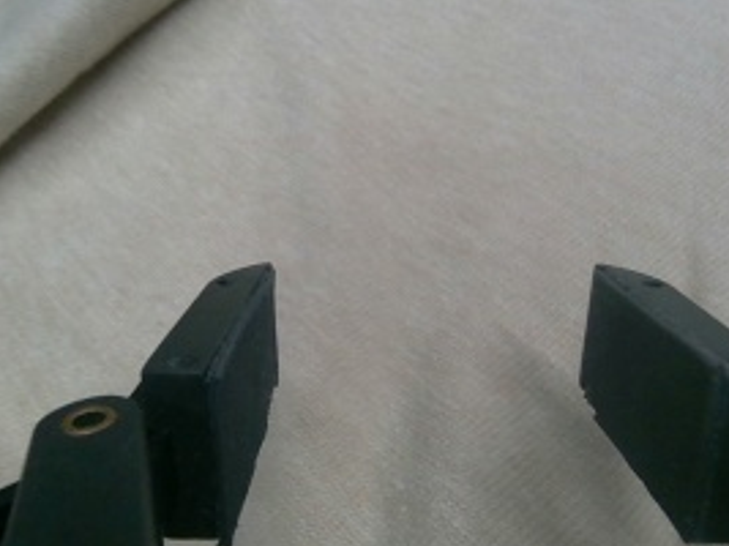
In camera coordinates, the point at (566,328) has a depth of 124 mm.
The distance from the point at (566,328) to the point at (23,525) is 103 mm.
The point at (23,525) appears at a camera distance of 51 mm.
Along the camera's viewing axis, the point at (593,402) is 111 mm out.
